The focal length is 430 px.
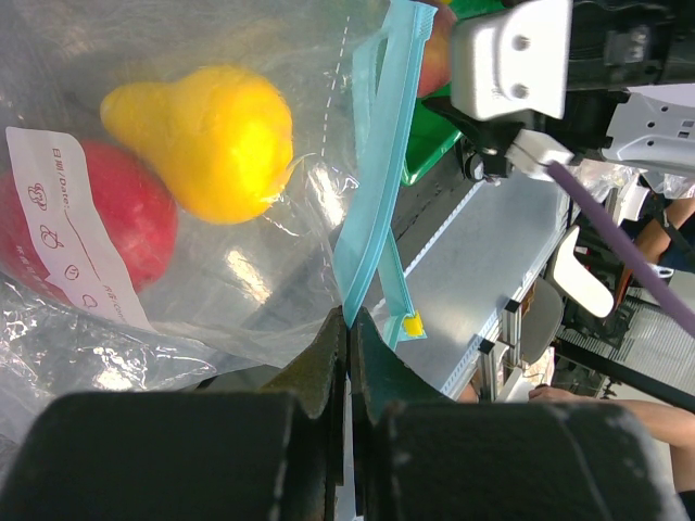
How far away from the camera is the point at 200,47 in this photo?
0.247 m

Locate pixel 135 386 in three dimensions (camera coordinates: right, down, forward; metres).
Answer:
(-0.151, 0.086, 0.293)

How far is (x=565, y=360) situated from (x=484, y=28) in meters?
4.478

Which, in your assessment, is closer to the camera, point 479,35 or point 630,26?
point 479,35

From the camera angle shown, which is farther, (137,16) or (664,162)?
(664,162)

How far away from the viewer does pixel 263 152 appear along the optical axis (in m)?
0.189

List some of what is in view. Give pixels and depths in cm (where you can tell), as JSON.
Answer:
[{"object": "zipper", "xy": [376, 197]}, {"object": "zip-top bag", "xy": [228, 293], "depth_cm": 32.6}]

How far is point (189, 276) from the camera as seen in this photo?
0.970 feet

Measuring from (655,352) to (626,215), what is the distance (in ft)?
10.004

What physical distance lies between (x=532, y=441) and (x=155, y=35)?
26.9 centimetres

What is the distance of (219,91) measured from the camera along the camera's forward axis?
0.181 m

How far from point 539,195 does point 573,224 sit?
38.5 cm

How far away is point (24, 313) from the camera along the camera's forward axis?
225 millimetres

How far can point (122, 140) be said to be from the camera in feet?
0.643

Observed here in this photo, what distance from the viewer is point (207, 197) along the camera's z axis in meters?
0.188

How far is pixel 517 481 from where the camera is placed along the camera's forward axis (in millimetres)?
30

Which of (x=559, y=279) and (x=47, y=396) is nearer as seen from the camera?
(x=47, y=396)

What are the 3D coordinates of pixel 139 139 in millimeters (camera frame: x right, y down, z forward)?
(-97, -56, 191)
